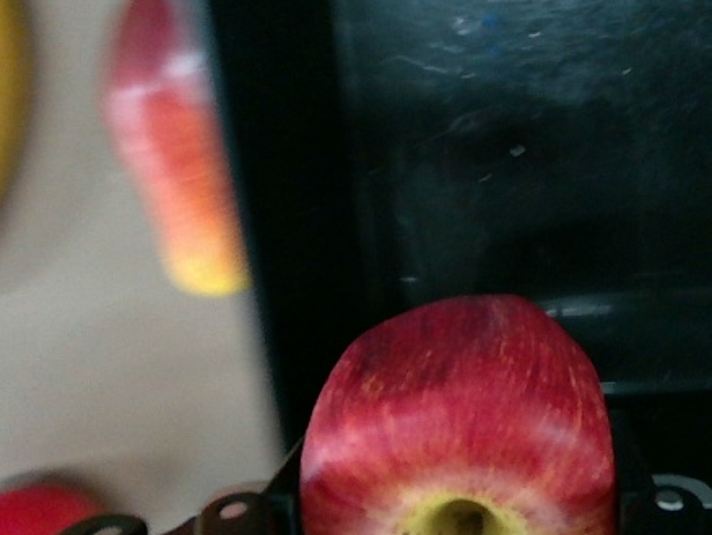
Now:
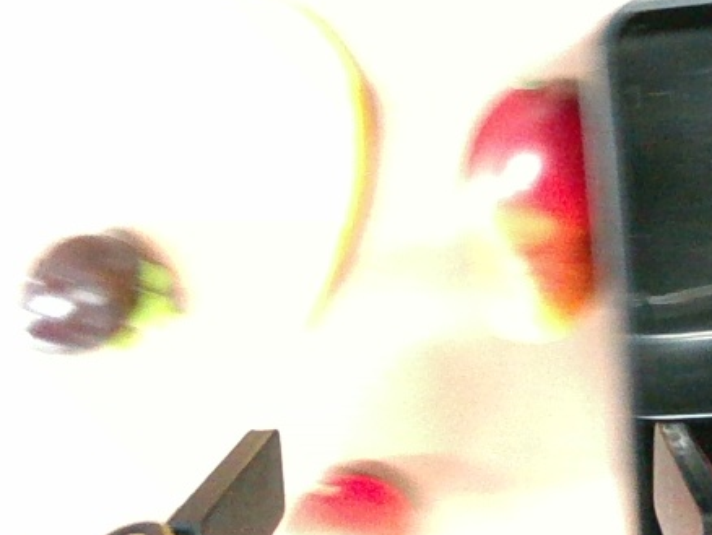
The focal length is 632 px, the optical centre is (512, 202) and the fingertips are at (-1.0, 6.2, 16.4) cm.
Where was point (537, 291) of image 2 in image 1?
[193, 214]
